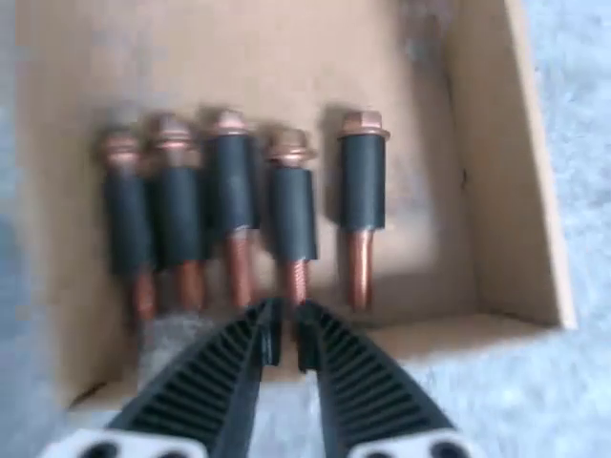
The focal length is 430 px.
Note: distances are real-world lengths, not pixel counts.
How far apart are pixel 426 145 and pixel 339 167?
3.7 cm

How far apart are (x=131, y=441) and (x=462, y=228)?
5.63 inches

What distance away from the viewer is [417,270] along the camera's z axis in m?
0.17

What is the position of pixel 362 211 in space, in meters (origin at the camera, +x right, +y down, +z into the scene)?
(0.017, -0.007, 0.167)

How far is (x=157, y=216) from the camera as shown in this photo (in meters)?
0.17

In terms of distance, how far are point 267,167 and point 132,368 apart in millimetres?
94

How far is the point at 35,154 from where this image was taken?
0.467 ft

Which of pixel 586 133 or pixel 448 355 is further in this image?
pixel 586 133

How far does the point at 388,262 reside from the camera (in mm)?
175

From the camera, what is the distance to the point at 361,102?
0.18 meters

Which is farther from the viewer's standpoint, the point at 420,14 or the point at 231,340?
the point at 420,14

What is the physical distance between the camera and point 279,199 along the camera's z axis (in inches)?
6.62

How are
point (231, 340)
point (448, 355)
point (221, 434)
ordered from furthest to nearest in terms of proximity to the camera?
point (448, 355)
point (231, 340)
point (221, 434)

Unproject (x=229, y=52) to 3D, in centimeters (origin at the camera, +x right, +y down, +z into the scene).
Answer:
(-3.7, -7.5, 18.2)

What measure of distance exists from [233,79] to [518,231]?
0.415ft

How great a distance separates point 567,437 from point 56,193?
0.21 m

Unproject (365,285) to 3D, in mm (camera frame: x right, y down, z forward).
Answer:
(19, 22, 170)

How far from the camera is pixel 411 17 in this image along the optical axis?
0.600ft

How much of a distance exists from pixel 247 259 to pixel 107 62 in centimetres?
10.2

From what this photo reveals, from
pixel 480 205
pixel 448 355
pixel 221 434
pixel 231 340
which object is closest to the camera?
pixel 221 434

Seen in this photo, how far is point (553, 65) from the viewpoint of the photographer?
0.603 feet

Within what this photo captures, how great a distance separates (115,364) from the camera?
15.9 centimetres
